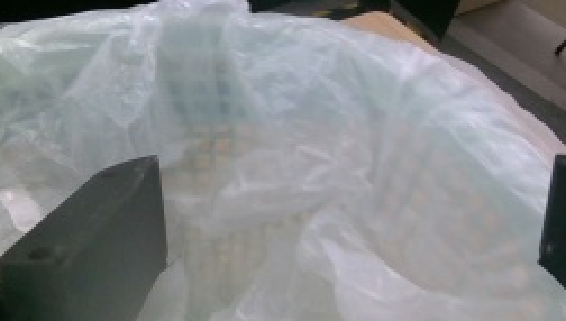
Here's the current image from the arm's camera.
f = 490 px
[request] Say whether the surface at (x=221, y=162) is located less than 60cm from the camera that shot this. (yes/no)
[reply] Yes.
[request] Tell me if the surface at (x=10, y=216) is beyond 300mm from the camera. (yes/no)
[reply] No.
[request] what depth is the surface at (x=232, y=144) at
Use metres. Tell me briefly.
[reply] Along the camera's viewing axis, the surface at (x=232, y=144) is 0.243m out.
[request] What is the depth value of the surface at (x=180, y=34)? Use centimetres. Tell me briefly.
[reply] The distance between the lens and the surface at (x=180, y=34) is 22.5cm.
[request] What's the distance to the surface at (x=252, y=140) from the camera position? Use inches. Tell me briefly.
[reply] The camera sees the surface at (x=252, y=140) at a depth of 9.5in.
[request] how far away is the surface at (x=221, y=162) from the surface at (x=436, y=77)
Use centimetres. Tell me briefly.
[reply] The straight-line distance between the surface at (x=436, y=77) and the surface at (x=221, y=162) is 11.2cm.
